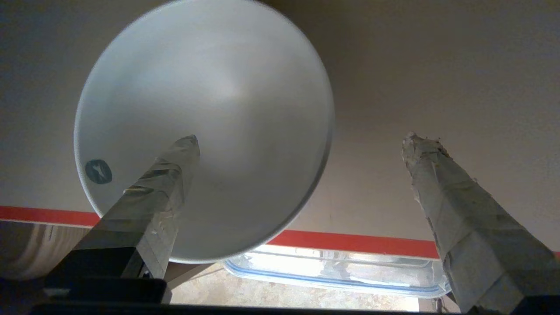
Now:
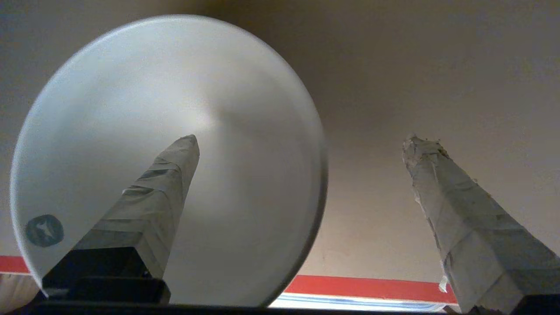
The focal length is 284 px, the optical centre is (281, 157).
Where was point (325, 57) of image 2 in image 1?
[334, 43]
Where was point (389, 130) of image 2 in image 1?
[388, 107]
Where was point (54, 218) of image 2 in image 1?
[105, 163]
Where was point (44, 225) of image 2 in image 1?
[98, 167]
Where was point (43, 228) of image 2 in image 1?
[97, 170]
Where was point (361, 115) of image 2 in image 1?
[364, 94]
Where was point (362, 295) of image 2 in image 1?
[359, 250]
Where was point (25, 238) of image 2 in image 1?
[85, 175]
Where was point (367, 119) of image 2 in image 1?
[369, 97]
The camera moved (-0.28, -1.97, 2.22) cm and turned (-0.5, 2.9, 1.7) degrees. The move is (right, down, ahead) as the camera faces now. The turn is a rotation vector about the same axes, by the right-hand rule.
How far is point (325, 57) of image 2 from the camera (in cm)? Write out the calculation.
Match in image 1: (334, 43)
Lens distortion: small
Without the rotation = (334, 43) rotated by (0.5, -2.9, -1.7) degrees = (316, 40)
Parallax in y = 40 - 57 = -17 px
Pixels from centre = 40 - 157 = -117 px
Depth = (focal length · move down - pixels from centre · move ahead) / parallax = (284 · (-1.97) - (-117) · 2.22) / (-17) = (-559.48 - (-259.74)) / (-17) = -299.74 / (-17) = 17.6 cm
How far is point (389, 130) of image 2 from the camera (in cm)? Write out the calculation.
Match in image 1: (388, 107)
Lens distortion: small
Without the rotation = (388, 107) rotated by (0.5, -2.9, -1.7) degrees = (371, 102)
Parallax in y = 102 - 130 = -28 px
Pixels from centre = 102 - 157 = -55 px
Depth = (focal length · move down - pixels from centre · move ahead) / parallax = (284 · (-1.97) - (-55) · 2.22) / (-28) = (-559.48 - (-122.1)) / (-28) = -437.38 / (-28) = 15.6 cm
